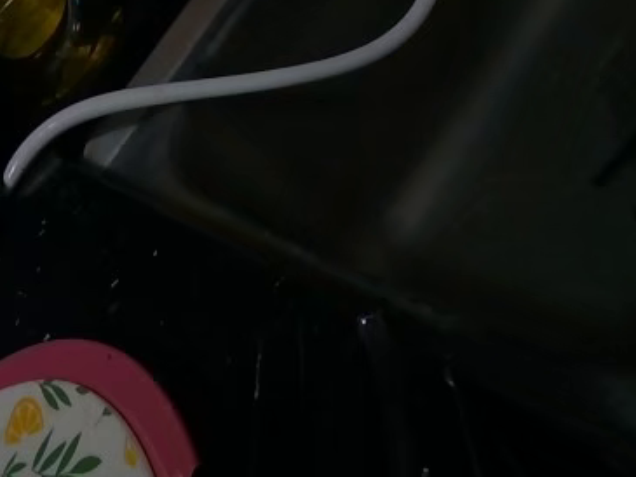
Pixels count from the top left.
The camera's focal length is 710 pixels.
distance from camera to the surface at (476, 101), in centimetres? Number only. 45.4
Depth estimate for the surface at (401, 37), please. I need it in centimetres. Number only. 37.4
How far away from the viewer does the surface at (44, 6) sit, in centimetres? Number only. 36.3
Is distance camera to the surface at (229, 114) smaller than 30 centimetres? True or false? false
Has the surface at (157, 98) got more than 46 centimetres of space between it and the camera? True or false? false
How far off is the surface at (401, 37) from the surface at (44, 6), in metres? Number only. 0.193
